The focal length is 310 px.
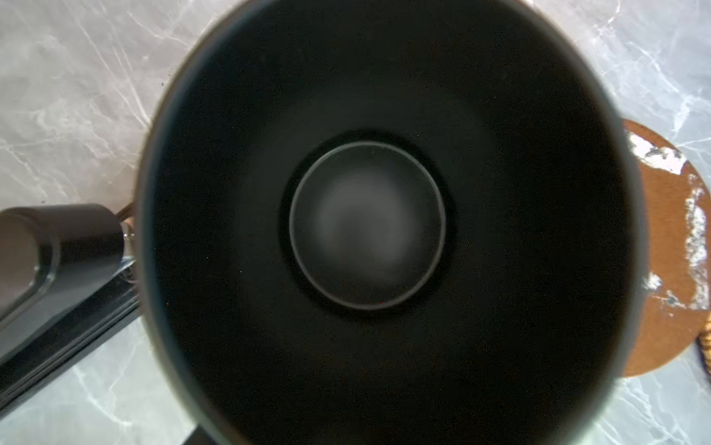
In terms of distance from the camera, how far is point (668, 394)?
0.149m

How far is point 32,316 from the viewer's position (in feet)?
0.327

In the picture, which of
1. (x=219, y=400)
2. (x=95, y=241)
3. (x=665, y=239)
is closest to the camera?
(x=219, y=400)

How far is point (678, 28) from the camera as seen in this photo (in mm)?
152

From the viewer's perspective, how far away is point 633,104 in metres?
0.151

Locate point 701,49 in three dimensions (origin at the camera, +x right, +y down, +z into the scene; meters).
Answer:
(0.177, -0.083, 0.152)

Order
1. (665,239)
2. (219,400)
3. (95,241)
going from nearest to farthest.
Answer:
(219,400) < (95,241) < (665,239)

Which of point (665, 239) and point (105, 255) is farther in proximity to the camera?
point (665, 239)

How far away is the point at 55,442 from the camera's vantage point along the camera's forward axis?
150 millimetres

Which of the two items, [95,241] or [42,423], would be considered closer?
[95,241]

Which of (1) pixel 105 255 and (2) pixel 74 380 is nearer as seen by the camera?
(1) pixel 105 255

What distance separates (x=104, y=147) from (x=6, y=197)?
51 millimetres

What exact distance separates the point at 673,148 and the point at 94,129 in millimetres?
275

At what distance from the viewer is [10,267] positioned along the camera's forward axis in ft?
0.290

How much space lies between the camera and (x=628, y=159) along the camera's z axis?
0.047m

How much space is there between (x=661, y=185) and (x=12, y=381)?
0.969 feet

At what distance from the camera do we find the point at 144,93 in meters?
0.153

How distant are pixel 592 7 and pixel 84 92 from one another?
0.262 meters

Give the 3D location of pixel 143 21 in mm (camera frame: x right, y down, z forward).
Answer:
(-108, -96, 153)

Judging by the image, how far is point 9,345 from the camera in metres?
0.107

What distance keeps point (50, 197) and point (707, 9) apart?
343 mm

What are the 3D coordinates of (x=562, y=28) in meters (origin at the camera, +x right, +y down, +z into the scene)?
(0.106, -0.094, 0.152)

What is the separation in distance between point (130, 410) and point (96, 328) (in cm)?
3.9
